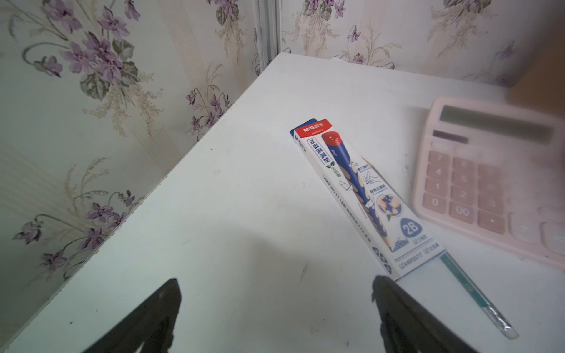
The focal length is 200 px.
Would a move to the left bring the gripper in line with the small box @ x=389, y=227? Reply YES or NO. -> NO
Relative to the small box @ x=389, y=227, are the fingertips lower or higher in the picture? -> lower
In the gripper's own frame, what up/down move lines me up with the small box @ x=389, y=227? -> down 30 millimeters
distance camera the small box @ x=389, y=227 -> 175 millimeters
